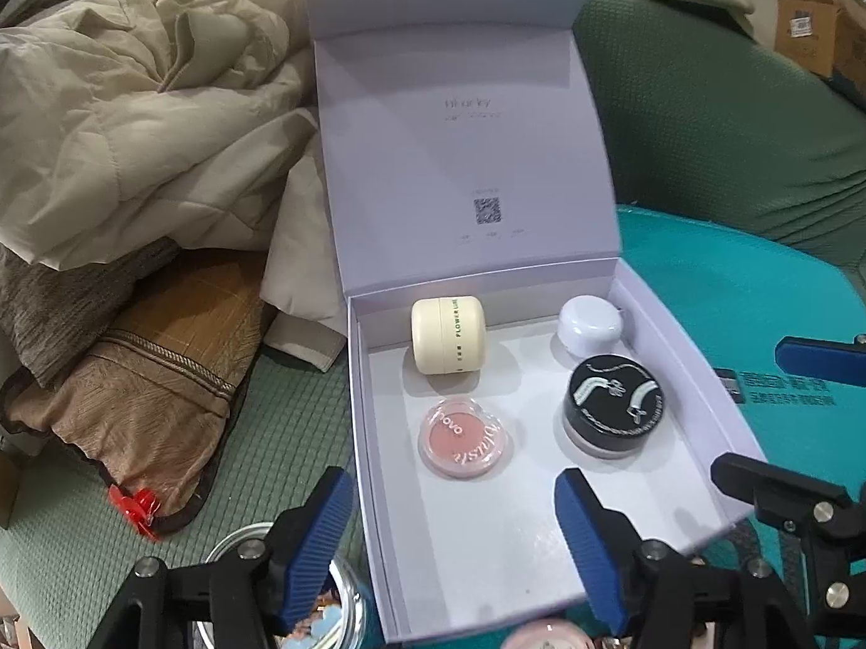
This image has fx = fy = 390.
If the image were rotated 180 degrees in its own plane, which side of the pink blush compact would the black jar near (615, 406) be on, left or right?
Left.
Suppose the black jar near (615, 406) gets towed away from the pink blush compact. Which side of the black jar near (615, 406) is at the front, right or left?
Right.
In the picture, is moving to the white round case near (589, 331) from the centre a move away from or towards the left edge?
Away from.
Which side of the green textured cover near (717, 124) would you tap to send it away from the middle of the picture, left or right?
Left.
